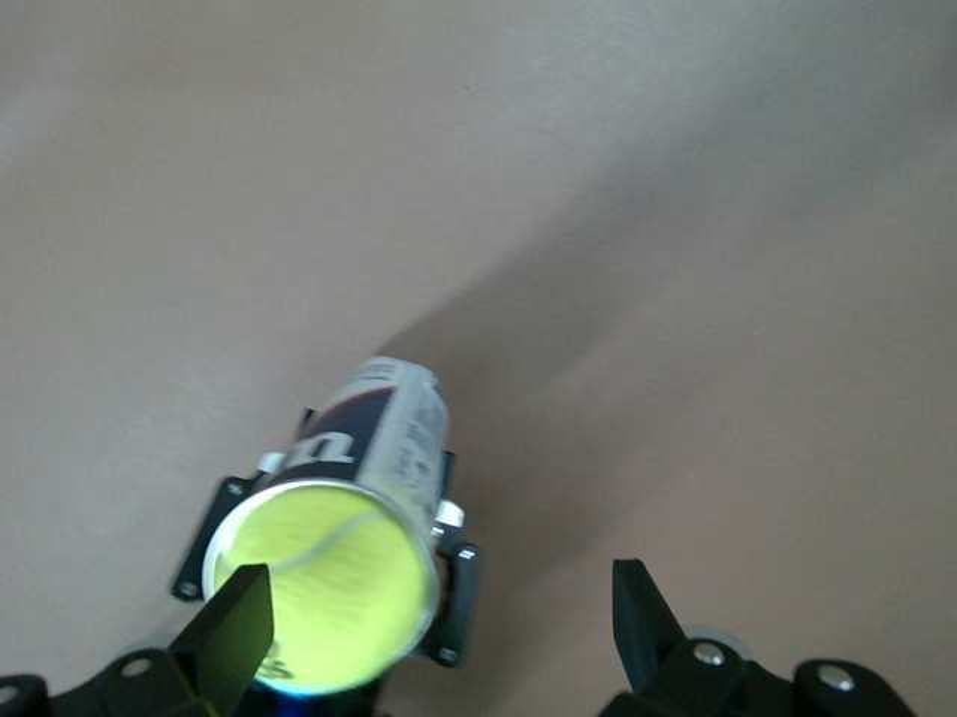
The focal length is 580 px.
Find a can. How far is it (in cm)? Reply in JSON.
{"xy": [337, 522], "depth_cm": 18.6}
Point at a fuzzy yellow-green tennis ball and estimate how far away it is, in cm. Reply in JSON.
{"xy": [350, 574], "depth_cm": 18.6}
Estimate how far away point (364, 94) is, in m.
0.349
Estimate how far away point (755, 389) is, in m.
0.395
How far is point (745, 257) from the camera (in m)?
0.376
